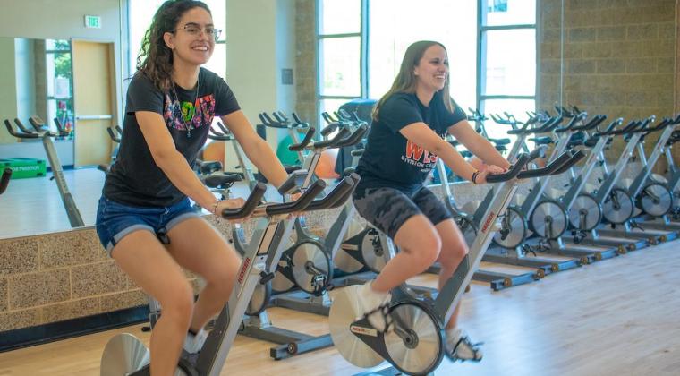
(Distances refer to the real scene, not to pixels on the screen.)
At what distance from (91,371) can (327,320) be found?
1417 millimetres

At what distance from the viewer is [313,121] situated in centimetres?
761

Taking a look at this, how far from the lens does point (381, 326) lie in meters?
3.53

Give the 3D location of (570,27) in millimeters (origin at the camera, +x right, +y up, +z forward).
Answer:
(2329, 1623, 8680)

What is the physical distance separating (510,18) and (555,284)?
3320 millimetres

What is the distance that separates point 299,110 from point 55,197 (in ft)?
7.64

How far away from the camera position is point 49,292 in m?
4.64

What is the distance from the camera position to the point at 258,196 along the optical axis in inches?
97.2

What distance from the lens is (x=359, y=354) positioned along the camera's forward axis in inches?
143

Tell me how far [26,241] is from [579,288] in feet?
11.4

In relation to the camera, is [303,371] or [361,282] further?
[361,282]

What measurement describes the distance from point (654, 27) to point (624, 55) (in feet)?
1.37

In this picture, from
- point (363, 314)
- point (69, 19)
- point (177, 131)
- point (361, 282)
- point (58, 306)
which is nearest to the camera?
point (177, 131)

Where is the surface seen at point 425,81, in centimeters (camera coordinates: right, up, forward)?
(37, 46, 370)

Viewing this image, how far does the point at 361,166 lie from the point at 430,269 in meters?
2.74

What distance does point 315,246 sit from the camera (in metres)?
5.09

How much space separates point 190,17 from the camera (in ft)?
9.04

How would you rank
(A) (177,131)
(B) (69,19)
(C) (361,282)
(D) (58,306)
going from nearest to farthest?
(A) (177,131)
(D) (58,306)
(C) (361,282)
(B) (69,19)

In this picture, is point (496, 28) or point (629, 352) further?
point (496, 28)

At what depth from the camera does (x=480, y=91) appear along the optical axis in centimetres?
845

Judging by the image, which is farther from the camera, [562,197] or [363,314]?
[562,197]

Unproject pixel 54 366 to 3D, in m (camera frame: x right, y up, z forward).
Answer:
(-1.38, -0.86, 4.13)

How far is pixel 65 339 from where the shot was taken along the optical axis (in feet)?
15.3
